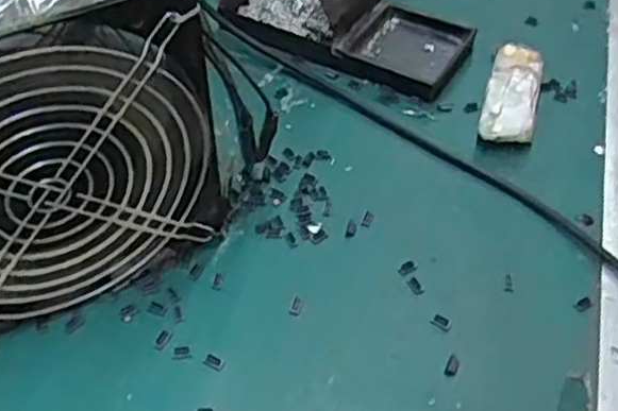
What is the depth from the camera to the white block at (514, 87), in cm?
45.6
